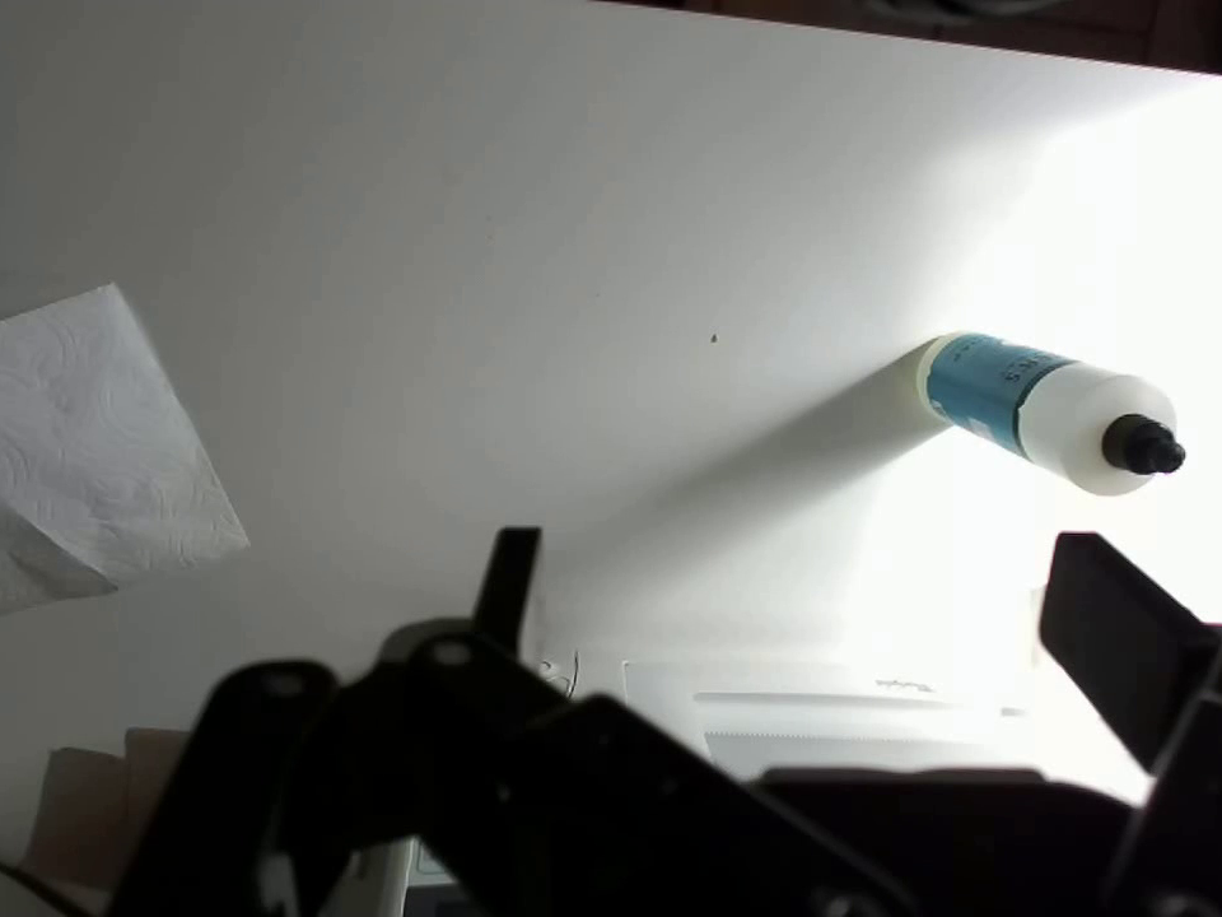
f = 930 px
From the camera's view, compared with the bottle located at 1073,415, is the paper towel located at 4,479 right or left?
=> left
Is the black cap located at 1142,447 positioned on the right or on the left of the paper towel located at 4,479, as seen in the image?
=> right
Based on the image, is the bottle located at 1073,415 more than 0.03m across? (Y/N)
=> Y
